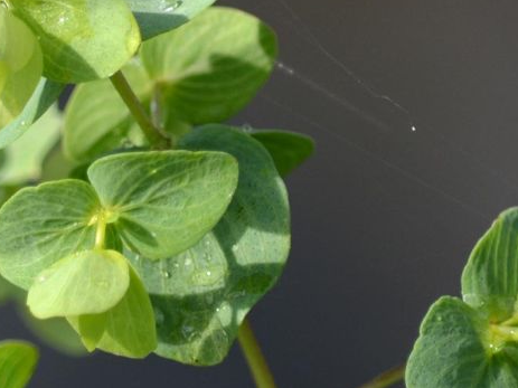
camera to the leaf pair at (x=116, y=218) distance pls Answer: 12.8 cm
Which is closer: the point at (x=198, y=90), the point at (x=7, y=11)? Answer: the point at (x=7, y=11)
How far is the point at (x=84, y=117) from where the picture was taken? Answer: 14.6 cm
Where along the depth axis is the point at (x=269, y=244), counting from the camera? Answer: 13.1 cm
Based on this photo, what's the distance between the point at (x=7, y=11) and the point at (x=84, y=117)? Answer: 2.3 cm
